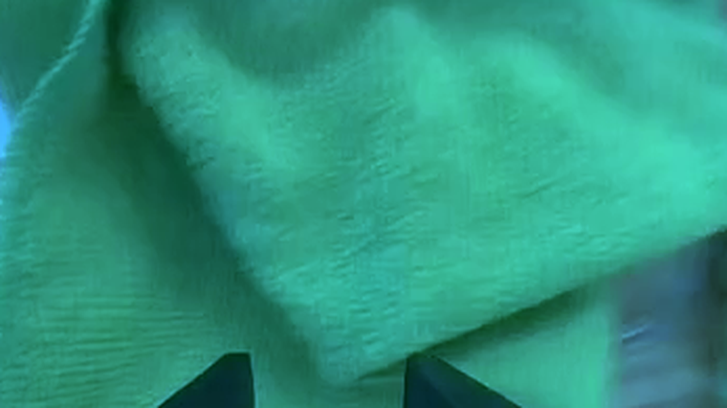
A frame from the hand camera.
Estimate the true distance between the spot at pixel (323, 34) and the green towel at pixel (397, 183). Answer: The direct distance between the spot at pixel (323, 34) and the green towel at pixel (397, 183) works out to 3.1 centimetres.
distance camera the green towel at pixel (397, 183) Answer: In this image, the depth of the green towel at pixel (397, 183) is roughly 12.5 centimetres.
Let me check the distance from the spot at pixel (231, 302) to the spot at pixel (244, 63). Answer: The distance separating the spot at pixel (231, 302) and the spot at pixel (244, 63) is roughly 4.9 centimetres.
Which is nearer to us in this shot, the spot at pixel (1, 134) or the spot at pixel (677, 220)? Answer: In the comparison between the spot at pixel (1, 134) and the spot at pixel (677, 220), the closer to the camera is the spot at pixel (677, 220).
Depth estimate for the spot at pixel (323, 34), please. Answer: The spot at pixel (323, 34) has a depth from the camera of 13.0 centimetres.
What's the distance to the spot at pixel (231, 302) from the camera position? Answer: The depth of the spot at pixel (231, 302) is 14.0 centimetres.
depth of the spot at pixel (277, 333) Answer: From the lens, the spot at pixel (277, 333) is about 14.0 centimetres away.
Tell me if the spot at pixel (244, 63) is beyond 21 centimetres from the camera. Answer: no
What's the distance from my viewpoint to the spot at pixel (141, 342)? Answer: Looking through the camera, the spot at pixel (141, 342) is about 13.2 centimetres away.
